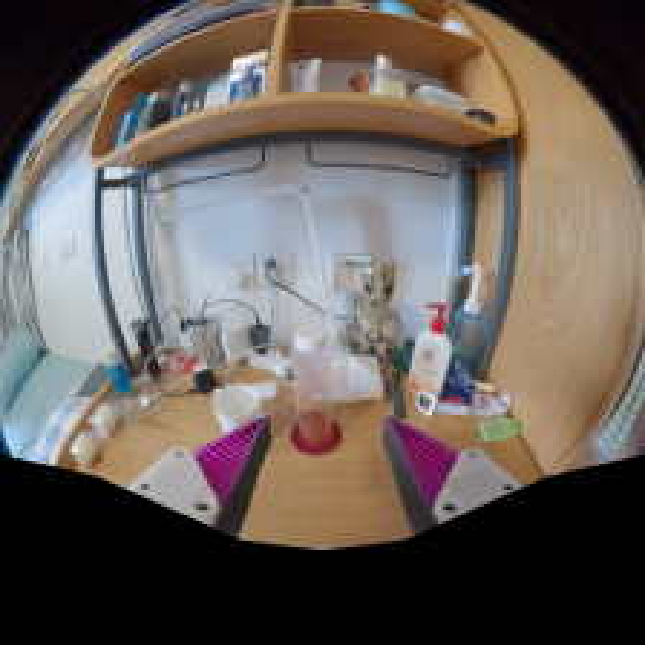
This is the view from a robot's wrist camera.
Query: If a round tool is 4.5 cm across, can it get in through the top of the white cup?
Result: Yes
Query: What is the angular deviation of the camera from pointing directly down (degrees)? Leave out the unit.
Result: 64
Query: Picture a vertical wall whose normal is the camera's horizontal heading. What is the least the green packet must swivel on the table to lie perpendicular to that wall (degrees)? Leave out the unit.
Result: 84
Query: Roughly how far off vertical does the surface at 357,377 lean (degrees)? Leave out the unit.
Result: 26
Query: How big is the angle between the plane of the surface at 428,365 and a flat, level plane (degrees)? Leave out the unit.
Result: 90
